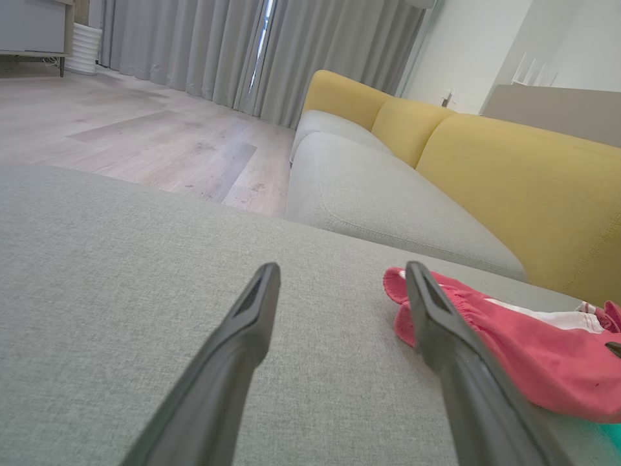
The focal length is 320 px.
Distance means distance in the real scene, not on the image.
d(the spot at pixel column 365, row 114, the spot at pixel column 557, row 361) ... 270.9 cm
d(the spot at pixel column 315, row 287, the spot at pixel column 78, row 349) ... 17.6 cm
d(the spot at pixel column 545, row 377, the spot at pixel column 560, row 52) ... 210.5 cm
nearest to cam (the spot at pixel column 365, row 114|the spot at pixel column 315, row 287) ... The spot at pixel column 315, row 287
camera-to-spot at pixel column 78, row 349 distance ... 18.3 cm
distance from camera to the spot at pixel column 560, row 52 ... 157.1 cm
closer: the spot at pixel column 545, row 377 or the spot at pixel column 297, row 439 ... The spot at pixel column 297, row 439
